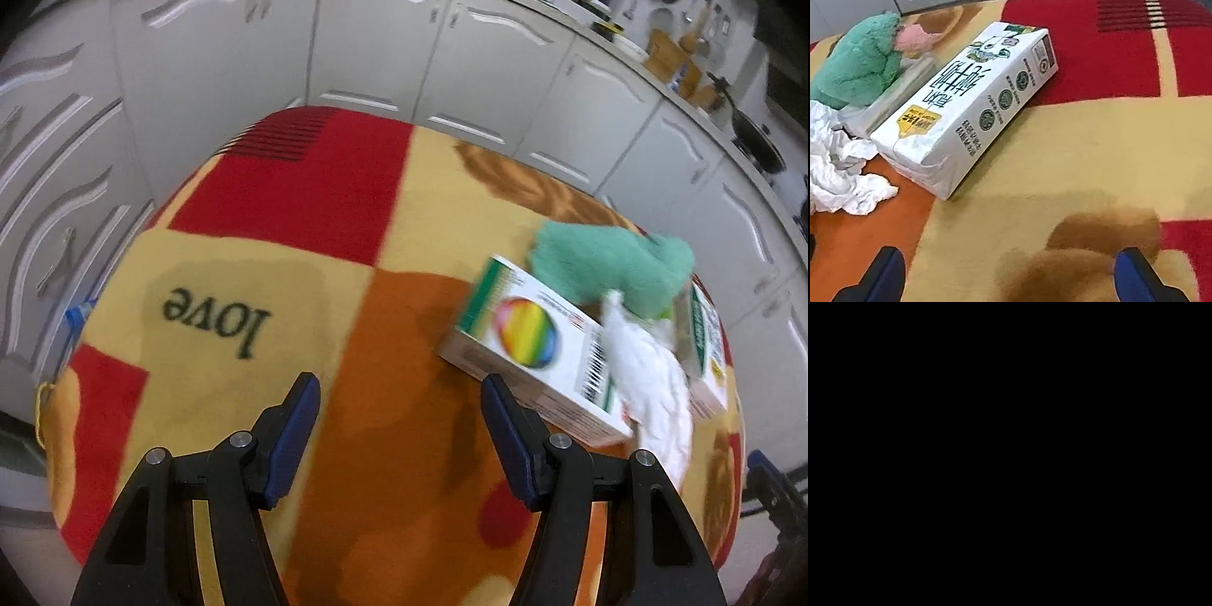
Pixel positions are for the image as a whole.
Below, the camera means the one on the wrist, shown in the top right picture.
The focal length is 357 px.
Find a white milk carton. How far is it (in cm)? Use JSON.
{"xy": [972, 110], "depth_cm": 18.0}
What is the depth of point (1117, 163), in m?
0.179
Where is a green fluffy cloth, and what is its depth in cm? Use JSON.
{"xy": [861, 64], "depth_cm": 22.1}
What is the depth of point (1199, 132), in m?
0.176
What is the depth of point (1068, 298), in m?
0.147
